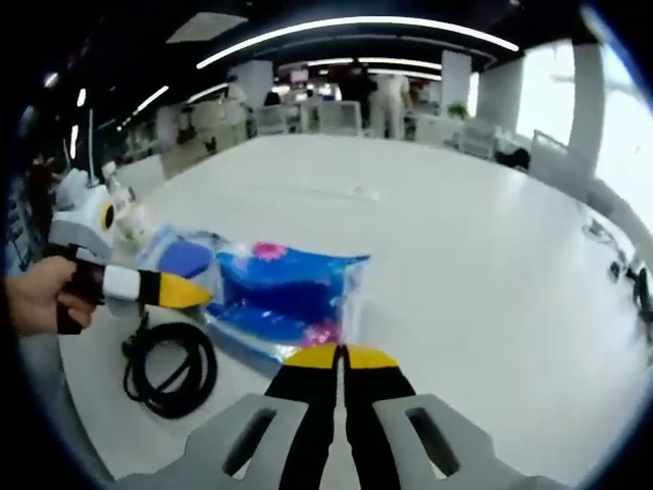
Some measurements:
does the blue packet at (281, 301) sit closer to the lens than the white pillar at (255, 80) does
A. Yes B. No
A
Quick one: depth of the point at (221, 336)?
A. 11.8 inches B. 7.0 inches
B
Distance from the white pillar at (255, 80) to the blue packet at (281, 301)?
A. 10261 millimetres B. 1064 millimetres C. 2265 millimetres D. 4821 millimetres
D
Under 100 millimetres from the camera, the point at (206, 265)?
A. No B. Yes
A
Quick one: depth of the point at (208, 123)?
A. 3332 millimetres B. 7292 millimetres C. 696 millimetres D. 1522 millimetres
A
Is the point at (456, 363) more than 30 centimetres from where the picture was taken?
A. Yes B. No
B
